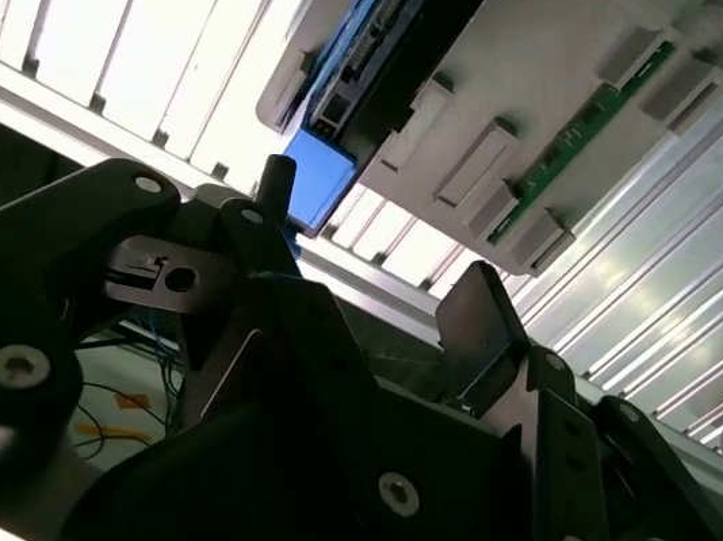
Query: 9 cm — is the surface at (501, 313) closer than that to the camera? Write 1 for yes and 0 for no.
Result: 0
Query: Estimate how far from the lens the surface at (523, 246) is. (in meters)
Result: 0.34 m
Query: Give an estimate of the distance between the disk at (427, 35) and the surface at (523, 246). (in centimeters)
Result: 22 cm
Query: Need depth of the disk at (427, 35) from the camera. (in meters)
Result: 0.15 m
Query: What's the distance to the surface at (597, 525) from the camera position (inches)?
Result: 3 in
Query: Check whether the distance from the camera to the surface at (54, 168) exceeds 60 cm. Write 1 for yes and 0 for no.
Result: 1
